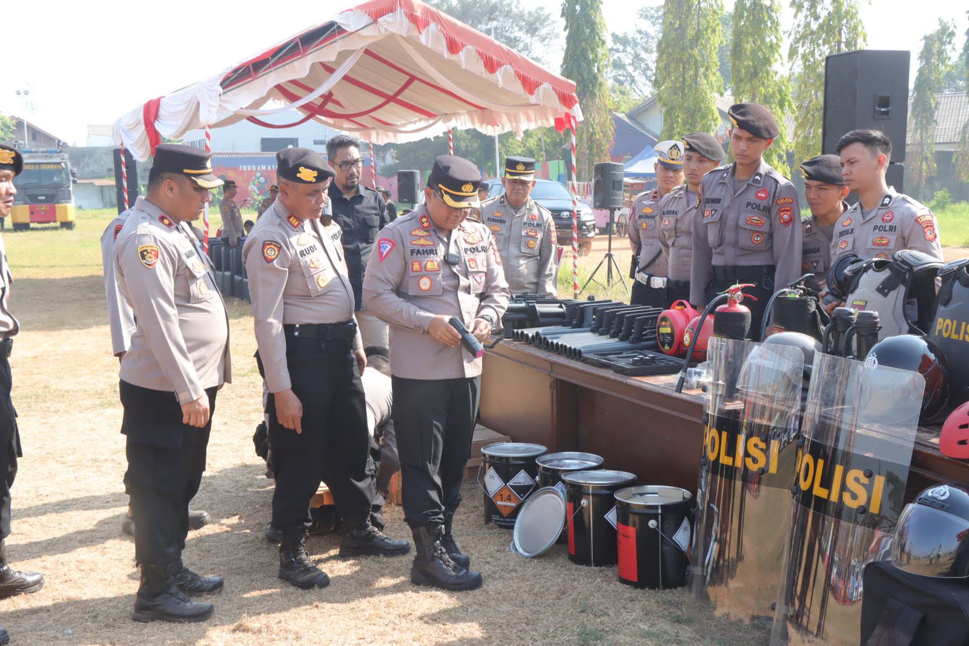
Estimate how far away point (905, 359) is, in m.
2.70
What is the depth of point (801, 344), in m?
3.31
